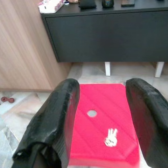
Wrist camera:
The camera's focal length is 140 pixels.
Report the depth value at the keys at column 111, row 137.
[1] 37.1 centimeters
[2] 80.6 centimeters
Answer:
1
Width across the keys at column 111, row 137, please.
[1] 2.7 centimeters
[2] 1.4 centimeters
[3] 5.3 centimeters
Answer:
1
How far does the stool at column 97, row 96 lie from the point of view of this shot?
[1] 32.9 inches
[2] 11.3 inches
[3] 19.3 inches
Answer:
3
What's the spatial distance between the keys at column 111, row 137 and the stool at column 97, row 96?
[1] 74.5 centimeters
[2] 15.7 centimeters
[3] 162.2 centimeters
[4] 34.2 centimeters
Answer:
2
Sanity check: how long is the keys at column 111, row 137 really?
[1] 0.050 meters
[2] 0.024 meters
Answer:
1
